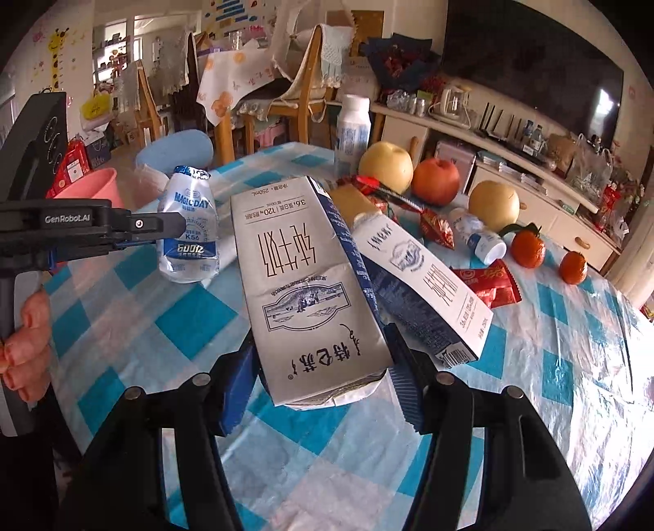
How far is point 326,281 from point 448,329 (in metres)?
0.097

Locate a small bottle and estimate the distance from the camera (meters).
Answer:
(484, 243), 0.246 meters

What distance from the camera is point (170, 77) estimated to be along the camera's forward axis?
3.038ft

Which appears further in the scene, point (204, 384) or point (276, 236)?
point (276, 236)

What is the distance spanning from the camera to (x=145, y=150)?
0.505 m

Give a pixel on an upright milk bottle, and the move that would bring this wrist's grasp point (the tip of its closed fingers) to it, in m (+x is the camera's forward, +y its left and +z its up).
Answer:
(352,133), offset (0.197, -0.041, 0.230)

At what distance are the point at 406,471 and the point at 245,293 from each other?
0.486 feet

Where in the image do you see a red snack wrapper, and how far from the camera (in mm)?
(488, 282), 204 mm

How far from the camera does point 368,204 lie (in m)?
0.229

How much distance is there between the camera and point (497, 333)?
190 millimetres

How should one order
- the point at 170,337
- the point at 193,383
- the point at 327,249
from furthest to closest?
the point at 170,337
the point at 327,249
the point at 193,383

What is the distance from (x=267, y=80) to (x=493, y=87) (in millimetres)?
1298

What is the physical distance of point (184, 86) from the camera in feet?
3.099

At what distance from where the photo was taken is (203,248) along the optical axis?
0.176 m

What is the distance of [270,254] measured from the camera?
0.414 feet

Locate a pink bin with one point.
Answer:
(92, 190)

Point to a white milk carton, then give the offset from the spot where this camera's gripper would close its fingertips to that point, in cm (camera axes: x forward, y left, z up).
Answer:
(303, 286), offset (-1.4, 1.0, 2.7)

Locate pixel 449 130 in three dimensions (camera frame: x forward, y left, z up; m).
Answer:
(1.034, -0.651, 0.700)

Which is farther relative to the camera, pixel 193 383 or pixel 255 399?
pixel 255 399

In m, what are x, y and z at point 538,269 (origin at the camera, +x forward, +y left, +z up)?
(0.261, -0.309, -0.004)

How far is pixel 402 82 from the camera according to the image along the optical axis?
3.448 ft

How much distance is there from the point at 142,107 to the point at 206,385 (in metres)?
1.937
